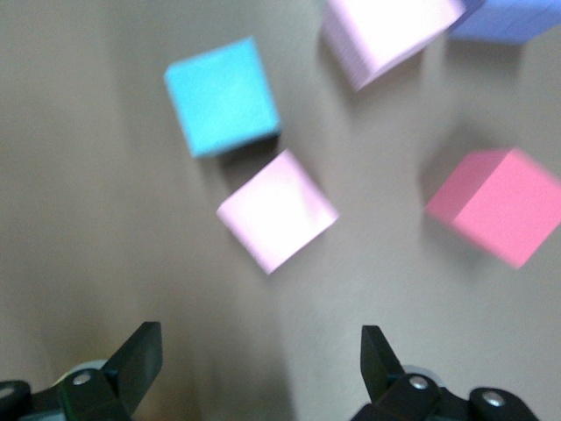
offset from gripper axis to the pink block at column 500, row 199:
Right 0.158 meters / up 0.066 meters.
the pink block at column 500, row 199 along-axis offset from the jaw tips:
0.073 meters.
